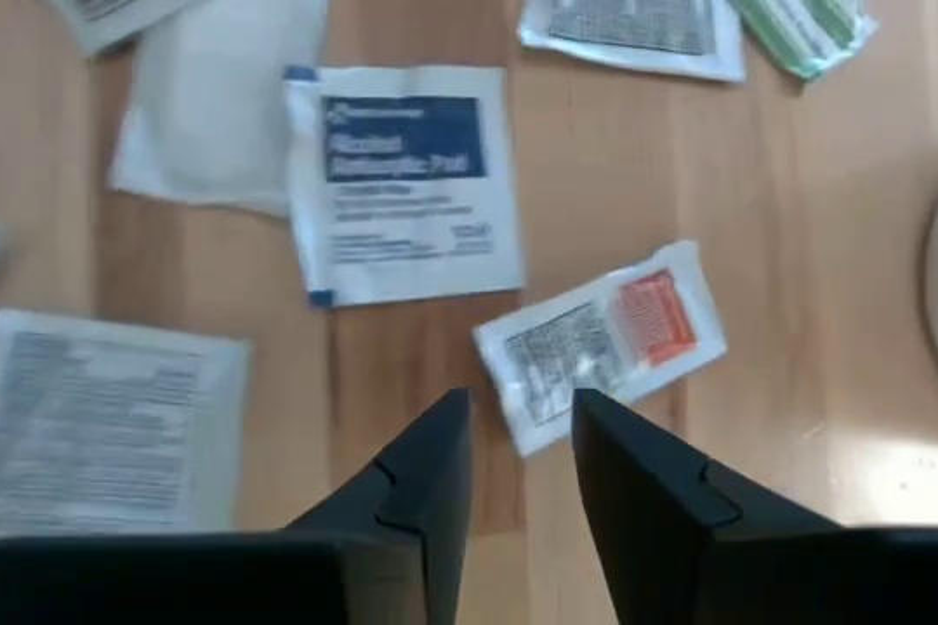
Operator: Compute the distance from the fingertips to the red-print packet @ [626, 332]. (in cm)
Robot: 4.2 centimeters.
